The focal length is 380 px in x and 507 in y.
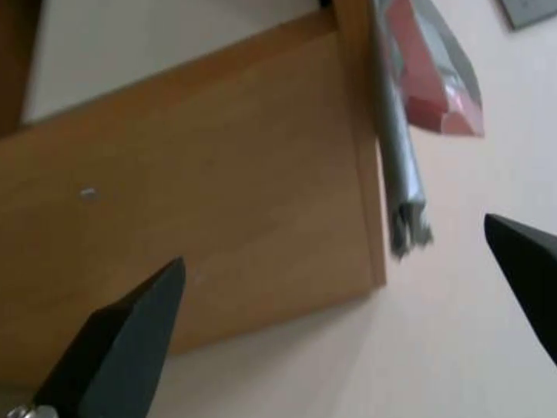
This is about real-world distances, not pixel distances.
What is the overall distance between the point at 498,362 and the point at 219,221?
306 mm

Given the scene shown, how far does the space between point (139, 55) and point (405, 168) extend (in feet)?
0.38

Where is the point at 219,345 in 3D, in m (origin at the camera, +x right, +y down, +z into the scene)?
(-0.068, 0.119, 0.448)

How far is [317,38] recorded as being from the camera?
145 millimetres

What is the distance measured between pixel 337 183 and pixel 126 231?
12.9 cm

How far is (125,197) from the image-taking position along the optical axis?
0.21 m

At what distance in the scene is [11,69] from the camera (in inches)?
17.07

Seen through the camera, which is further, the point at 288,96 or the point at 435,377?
the point at 435,377

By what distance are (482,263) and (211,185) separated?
32.3 centimetres

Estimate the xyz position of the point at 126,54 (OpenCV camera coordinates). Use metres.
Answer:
(-0.065, -0.050, 0.165)

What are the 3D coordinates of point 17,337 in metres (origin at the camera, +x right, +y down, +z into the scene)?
(-0.222, 0.082, 0.337)

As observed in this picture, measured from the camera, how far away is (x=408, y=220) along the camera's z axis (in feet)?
0.44

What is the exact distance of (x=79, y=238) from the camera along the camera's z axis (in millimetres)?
233

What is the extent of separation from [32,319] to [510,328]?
0.44 metres

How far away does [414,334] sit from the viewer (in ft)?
1.28

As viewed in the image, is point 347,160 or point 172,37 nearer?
point 172,37

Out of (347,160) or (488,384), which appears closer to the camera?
(347,160)

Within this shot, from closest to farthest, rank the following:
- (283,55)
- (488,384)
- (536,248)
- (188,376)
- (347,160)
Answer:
(536,248), (283,55), (347,160), (488,384), (188,376)

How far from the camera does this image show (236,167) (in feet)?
0.66

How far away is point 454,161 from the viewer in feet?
1.42

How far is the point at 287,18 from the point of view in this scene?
147mm

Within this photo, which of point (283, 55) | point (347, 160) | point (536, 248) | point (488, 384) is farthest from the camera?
point (488, 384)

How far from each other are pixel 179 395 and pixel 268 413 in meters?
0.11
